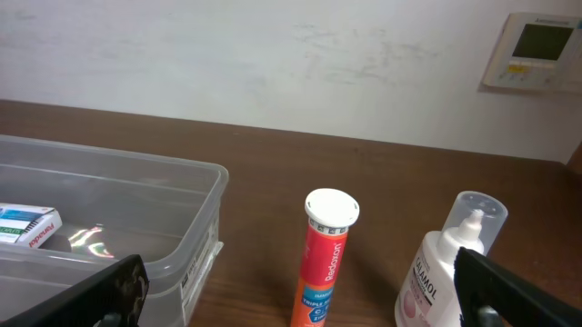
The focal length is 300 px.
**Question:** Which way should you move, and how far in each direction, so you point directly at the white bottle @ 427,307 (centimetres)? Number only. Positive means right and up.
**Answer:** +10, -12

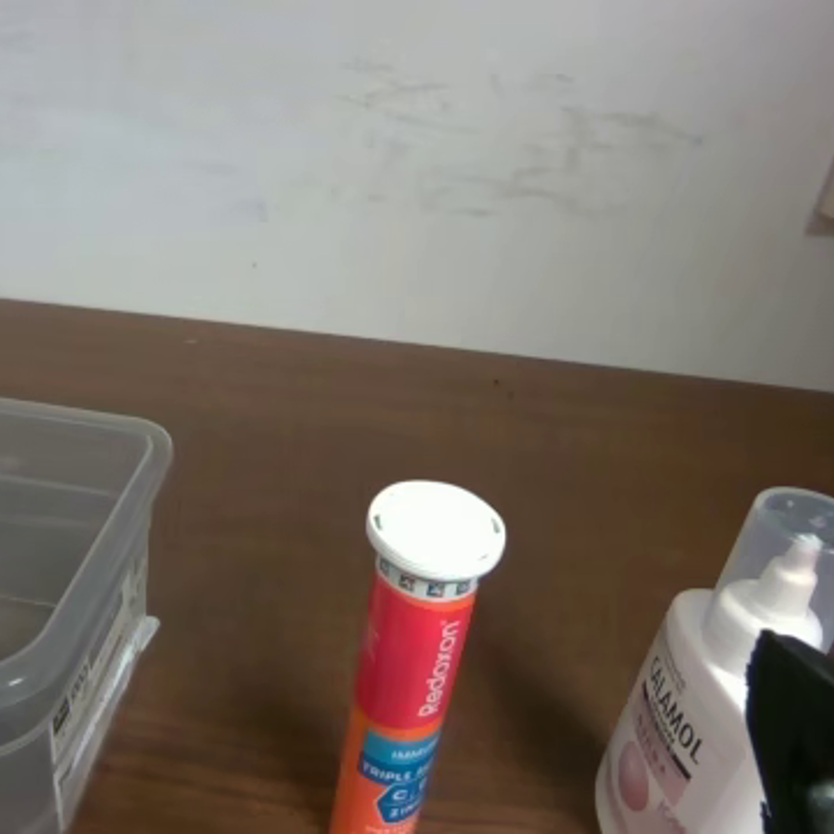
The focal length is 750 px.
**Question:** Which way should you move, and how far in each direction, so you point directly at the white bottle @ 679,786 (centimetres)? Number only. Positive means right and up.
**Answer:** +10, -12

